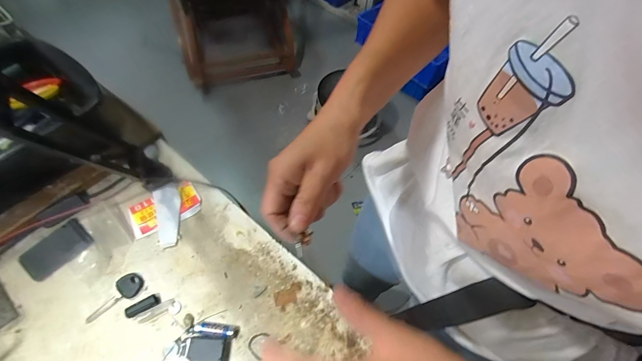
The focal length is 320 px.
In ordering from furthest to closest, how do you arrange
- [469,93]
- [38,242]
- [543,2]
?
1. [38,242]
2. [469,93]
3. [543,2]

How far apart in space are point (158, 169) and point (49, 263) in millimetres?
189

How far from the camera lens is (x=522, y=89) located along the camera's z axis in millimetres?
179

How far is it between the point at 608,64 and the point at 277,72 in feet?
5.677

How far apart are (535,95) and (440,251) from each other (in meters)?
0.195

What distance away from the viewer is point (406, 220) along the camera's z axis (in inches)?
14.60

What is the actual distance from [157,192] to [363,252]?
0.358 meters

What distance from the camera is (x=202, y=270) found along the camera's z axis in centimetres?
45.2

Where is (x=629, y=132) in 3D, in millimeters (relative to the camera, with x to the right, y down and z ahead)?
(138, -22, 143)

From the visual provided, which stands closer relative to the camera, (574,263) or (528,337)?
(574,263)

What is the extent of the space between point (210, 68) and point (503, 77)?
5.270ft

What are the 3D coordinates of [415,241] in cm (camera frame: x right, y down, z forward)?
(10.5, 6.8, 35.9)

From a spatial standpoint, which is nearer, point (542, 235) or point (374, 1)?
point (542, 235)

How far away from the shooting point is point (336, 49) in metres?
1.862

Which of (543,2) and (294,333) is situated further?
(294,333)

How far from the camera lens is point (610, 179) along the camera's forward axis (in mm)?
153

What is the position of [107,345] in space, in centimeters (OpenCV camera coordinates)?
(-26.4, 20.4, 39.6)

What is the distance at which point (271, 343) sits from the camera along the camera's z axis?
408mm

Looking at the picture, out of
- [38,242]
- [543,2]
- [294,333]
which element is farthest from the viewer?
[38,242]

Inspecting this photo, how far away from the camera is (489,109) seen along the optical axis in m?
0.197

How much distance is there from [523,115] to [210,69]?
5.308 feet

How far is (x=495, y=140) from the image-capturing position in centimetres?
19.8

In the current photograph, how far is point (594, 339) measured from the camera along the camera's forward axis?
10.90 inches
